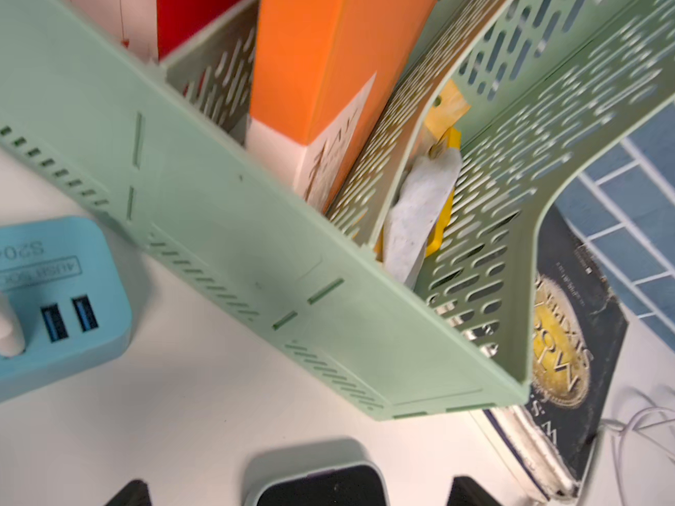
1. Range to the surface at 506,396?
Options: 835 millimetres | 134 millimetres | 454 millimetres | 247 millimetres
134 millimetres
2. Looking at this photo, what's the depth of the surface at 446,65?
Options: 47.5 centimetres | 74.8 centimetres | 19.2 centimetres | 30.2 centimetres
19.2 centimetres
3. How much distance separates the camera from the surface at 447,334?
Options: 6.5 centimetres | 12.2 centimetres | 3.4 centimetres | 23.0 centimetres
12.2 centimetres
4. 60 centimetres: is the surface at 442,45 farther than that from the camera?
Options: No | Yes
No
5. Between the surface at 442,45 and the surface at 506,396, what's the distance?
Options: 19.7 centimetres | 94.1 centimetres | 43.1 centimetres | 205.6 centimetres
19.7 centimetres
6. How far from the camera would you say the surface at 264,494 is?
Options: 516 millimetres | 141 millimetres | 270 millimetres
141 millimetres
